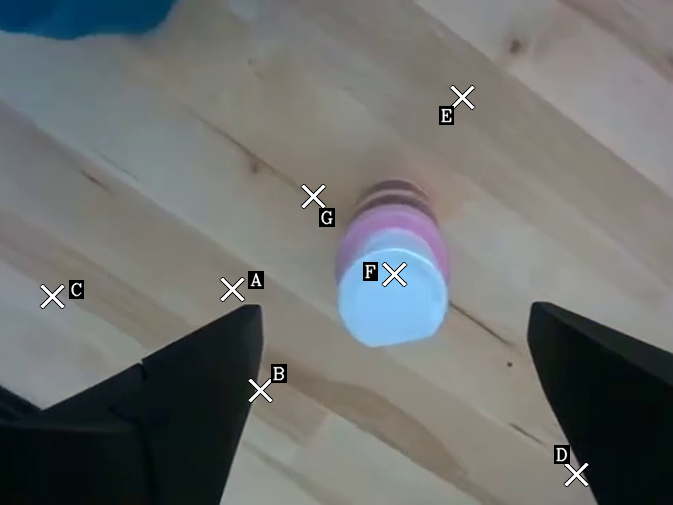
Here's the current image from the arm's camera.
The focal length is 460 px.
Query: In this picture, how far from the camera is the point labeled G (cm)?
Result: Around 20.7 cm.
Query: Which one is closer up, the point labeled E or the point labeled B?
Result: The point labeled E is closest.
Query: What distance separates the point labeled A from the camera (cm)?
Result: Roughly 22.5 cm from the viewpoint.
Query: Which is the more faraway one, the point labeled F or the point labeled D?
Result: It's the point labeled D.
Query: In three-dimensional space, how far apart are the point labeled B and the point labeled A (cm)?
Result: Roughly 5.7 cm in a straight line.
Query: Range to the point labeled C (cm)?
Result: Close to 23.9 cm.
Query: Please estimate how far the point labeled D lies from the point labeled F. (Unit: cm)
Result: Straight line: 20.3 cm.
